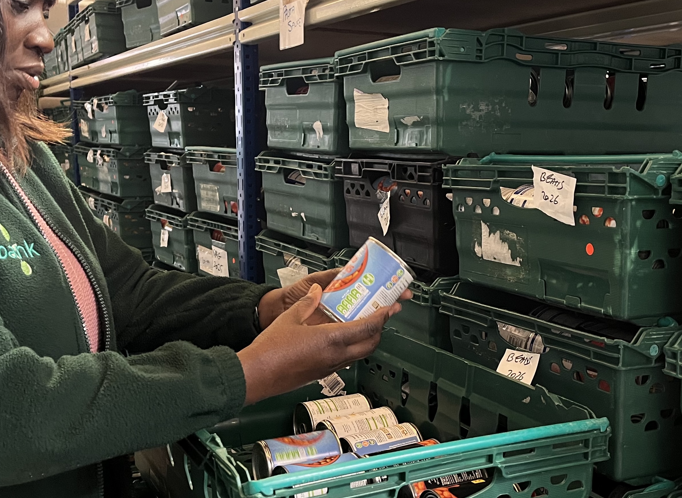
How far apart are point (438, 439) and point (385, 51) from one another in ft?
2.29

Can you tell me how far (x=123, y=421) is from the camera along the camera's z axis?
778mm

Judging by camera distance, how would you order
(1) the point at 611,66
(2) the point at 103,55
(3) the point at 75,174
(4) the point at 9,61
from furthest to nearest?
(3) the point at 75,174
(2) the point at 103,55
(1) the point at 611,66
(4) the point at 9,61

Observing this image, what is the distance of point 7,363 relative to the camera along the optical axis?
734 mm

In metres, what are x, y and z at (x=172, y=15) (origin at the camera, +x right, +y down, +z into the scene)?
(-0.54, -0.76, 2.45)

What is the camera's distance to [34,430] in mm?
741

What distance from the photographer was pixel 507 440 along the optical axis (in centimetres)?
88

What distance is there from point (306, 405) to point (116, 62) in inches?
83.8

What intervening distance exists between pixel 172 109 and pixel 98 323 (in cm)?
172

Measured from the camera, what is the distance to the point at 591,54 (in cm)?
132

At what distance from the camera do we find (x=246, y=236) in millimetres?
2148

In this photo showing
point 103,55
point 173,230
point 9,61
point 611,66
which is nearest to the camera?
point 9,61

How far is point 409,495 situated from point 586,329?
1.34 feet

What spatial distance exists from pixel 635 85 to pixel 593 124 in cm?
12

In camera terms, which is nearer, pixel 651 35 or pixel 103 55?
pixel 651 35

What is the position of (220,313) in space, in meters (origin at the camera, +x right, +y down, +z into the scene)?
(-0.20, 0.11, 1.27)

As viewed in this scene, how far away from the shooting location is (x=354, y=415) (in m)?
1.16

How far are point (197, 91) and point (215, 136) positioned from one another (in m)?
0.16

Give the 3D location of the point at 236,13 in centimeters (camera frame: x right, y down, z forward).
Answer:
(-27, -61, 194)

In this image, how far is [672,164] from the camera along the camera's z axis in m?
0.96

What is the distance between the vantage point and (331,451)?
1.04m

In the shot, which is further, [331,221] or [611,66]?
[331,221]

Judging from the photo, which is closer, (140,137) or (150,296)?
(150,296)
